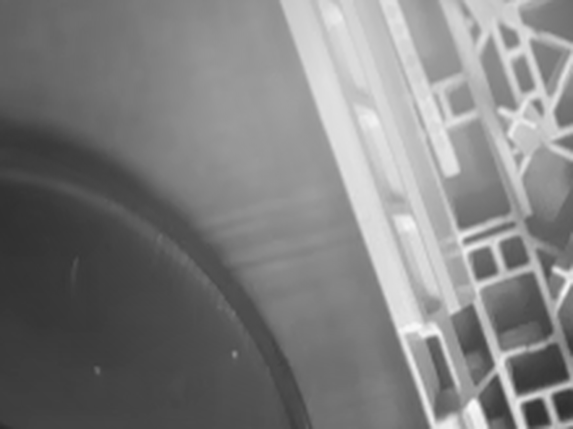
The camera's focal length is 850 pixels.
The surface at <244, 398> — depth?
401 millimetres
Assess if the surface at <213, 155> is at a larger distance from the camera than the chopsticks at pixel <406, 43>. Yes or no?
yes
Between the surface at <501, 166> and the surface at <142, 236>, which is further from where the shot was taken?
the surface at <142, 236>
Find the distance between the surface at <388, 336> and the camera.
379 millimetres
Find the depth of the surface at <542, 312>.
348 millimetres
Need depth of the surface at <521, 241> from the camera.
346 millimetres
